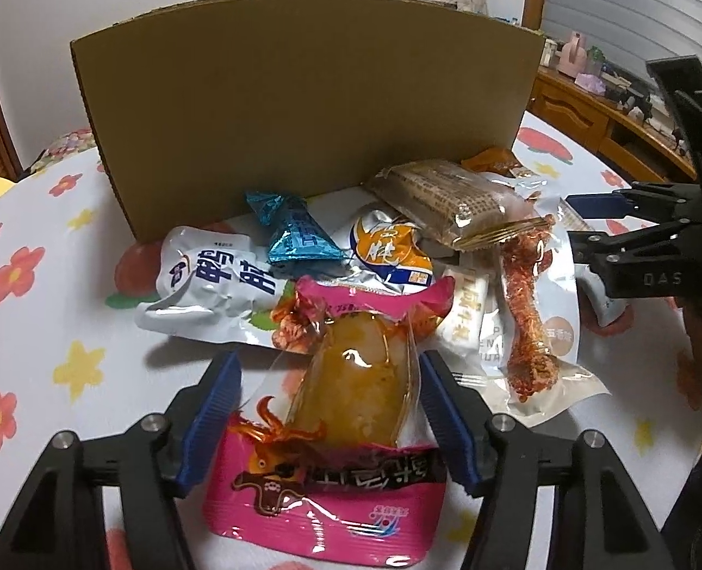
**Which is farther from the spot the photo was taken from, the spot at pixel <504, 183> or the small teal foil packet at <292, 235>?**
The spot at pixel <504, 183>.

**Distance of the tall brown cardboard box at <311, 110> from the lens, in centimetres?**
15.3 centimetres.

